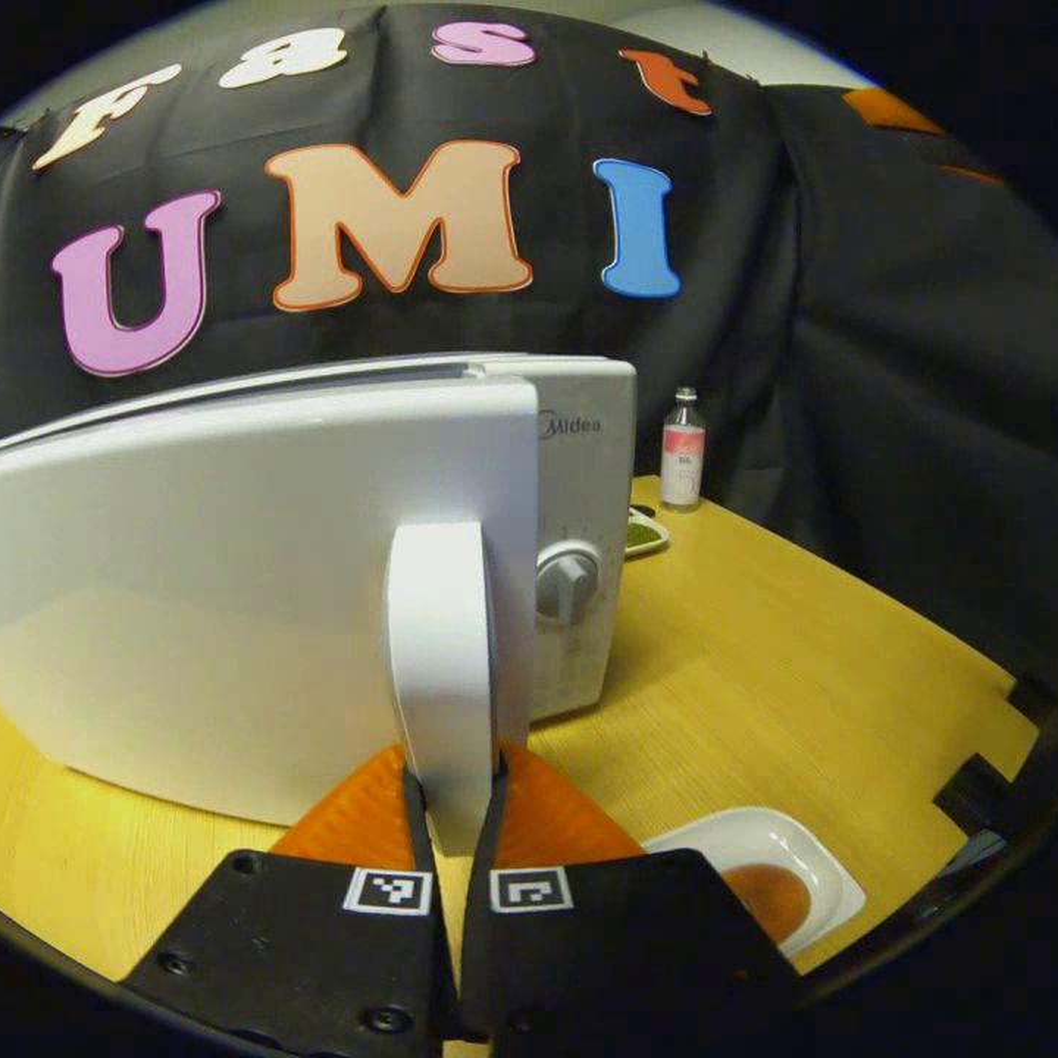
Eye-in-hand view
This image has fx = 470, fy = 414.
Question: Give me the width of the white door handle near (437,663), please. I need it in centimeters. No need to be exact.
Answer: 2cm.

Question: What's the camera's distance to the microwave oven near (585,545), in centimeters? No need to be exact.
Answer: 21cm.

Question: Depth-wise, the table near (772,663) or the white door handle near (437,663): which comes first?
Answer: The white door handle.

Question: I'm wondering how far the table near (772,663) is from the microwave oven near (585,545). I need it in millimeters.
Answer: 240mm.

